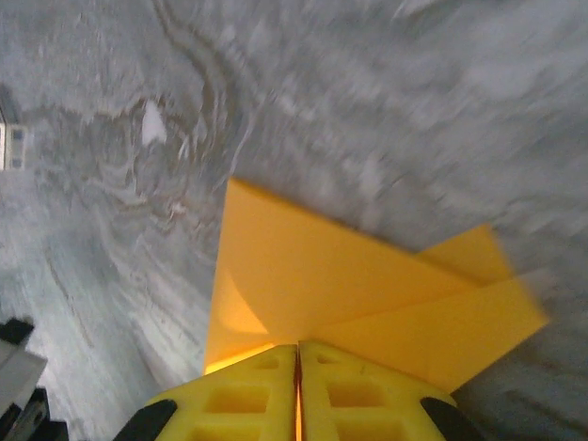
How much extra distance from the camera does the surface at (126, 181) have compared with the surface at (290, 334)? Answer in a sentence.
Taking the surface at (290, 334) as the reference, the surface at (126, 181) is farther away by 7.5 cm.
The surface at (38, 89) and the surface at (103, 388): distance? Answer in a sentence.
As the crow flies, the surface at (38, 89) to the surface at (103, 388) is 22.1 cm.
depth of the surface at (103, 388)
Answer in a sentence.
The distance between the camera and the surface at (103, 388) comes out to 22.9 cm.
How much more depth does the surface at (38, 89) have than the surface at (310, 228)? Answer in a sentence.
The range offset of the surface at (38, 89) beyond the surface at (310, 228) is 18.3 cm.
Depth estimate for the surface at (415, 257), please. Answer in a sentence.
The surface at (415, 257) has a depth from the camera of 7.4 cm.
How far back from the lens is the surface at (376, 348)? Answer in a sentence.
In camera coordinates, the surface at (376, 348) has a depth of 7.9 cm.
